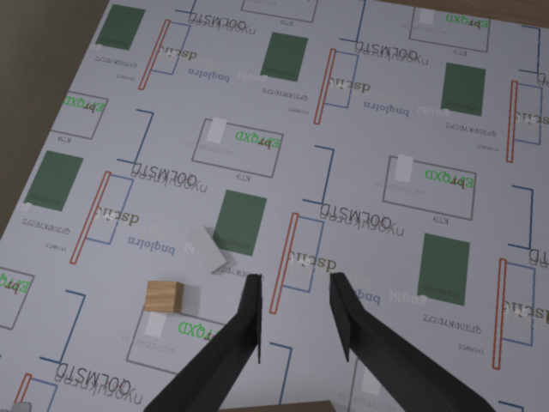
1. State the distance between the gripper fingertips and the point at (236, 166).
Around 15.3 inches to the point at (236, 166).
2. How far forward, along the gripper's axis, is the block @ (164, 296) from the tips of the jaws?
I'd say 10.2 inches.
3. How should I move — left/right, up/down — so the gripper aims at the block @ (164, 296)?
Jog 5.5 inches left and 5.7 inches down.
